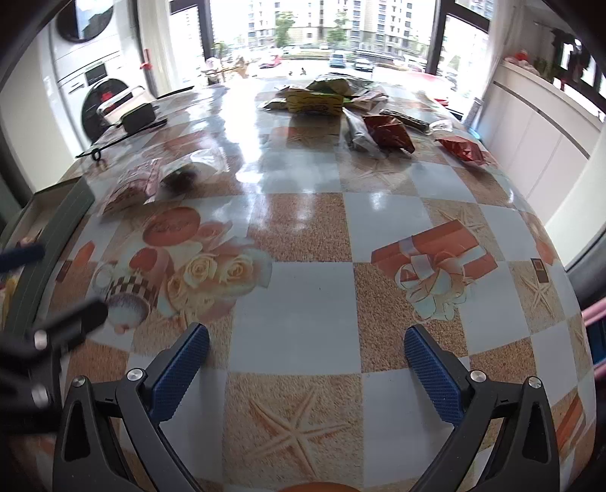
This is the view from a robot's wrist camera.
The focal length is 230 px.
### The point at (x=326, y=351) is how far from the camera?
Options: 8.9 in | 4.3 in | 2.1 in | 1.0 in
4.3 in

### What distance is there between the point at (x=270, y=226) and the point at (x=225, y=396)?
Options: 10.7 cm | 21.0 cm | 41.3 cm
10.7 cm

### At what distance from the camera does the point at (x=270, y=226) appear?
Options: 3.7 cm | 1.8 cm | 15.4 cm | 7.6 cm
15.4 cm

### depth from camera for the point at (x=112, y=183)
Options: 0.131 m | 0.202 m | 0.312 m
0.202 m

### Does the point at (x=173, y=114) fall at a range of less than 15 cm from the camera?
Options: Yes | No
No

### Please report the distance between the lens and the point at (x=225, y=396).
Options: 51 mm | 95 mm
95 mm

